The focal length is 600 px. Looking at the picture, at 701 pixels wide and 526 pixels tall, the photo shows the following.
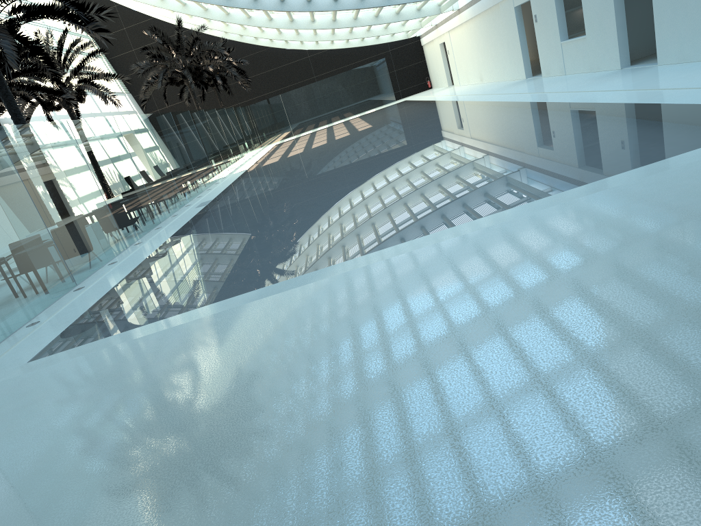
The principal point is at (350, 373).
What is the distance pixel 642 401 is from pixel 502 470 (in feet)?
2.22

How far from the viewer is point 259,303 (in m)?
5.65

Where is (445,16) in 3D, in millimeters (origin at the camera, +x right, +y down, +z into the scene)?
(4769, -17837, 29806)

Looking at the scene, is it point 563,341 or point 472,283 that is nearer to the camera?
point 563,341

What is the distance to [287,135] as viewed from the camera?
1552 inches

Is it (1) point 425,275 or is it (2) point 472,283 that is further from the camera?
(1) point 425,275

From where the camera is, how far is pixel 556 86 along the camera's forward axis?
1530 centimetres

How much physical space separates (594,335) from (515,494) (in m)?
1.28

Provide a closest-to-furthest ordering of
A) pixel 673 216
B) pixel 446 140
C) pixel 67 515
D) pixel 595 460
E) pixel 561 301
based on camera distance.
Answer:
pixel 595 460
pixel 67 515
pixel 561 301
pixel 673 216
pixel 446 140

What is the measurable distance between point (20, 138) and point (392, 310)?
862 centimetres

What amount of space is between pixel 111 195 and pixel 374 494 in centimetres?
1236

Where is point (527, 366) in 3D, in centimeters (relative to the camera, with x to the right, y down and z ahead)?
(90, -4, 304)

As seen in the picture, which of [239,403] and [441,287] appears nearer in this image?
[239,403]

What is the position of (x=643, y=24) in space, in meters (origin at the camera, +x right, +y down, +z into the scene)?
(7.24, -8.62, 14.74)

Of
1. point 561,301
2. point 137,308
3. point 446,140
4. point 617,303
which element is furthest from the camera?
point 446,140

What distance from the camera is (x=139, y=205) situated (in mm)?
14294

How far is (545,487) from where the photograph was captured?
2.20 m

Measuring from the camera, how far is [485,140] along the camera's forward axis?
1095 centimetres

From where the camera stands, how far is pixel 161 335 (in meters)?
5.71

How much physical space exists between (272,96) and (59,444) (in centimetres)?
4041

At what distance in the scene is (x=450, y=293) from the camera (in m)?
4.32

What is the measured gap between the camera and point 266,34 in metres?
32.4

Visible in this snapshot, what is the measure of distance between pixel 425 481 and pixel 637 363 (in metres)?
1.17
